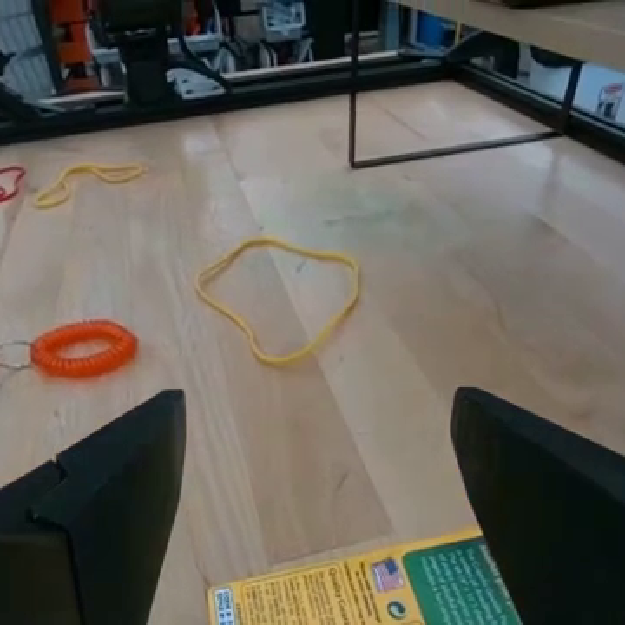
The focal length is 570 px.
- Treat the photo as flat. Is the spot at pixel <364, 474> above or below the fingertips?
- In the photo, the spot at pixel <364, 474> is below the fingertips.
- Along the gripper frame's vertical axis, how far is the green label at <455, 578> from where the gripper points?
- Go 3.5in down.
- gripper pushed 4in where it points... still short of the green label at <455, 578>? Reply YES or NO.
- NO.
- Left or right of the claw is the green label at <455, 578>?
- I'm going with right.
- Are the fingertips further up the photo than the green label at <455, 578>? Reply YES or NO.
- YES.
